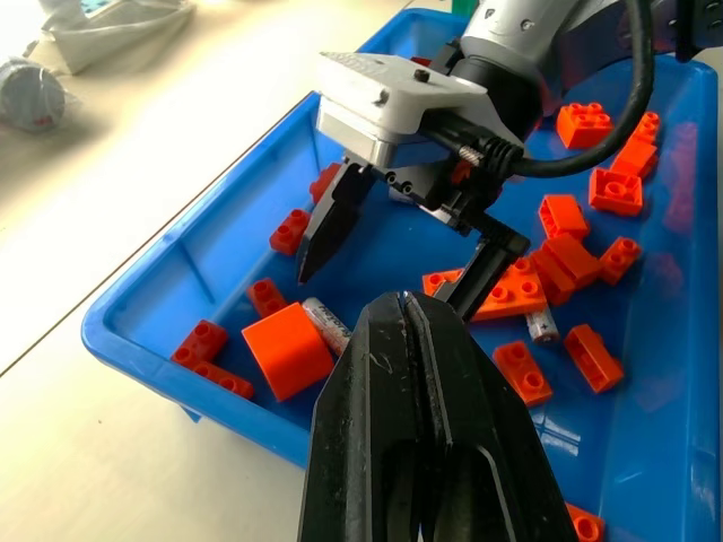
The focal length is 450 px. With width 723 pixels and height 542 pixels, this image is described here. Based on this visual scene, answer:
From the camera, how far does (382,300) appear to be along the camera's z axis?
0.088 meters

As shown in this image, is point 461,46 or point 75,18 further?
point 75,18

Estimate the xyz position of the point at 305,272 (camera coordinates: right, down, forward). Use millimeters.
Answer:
(-28, -1, 233)

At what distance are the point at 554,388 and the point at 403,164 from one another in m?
0.131

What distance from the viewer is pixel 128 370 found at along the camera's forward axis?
0.161 m

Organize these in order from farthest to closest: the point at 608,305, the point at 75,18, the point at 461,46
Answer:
the point at 75,18
the point at 608,305
the point at 461,46

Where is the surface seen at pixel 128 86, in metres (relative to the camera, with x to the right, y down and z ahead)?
(-0.203, -0.167, 0.388)

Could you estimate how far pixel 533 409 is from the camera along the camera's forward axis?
0.666 feet

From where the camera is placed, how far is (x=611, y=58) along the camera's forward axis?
0.619 ft

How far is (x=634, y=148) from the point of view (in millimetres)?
297

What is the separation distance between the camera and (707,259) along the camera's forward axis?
18.9 cm

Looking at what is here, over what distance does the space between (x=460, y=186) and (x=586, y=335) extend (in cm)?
9.7

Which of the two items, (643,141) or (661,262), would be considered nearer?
(661,262)

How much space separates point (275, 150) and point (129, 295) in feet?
0.354

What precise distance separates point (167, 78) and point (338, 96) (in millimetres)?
320

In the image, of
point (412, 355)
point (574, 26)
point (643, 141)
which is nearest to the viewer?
point (412, 355)

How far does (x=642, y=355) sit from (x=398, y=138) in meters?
0.152

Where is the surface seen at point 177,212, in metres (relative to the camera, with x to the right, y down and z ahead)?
(-0.117, -0.041, 0.287)

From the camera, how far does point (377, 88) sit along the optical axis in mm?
136

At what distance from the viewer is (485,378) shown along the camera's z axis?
0.068 m

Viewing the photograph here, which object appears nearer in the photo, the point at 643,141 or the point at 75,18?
the point at 643,141

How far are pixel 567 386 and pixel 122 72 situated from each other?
0.440m

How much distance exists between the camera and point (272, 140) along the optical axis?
0.241 metres
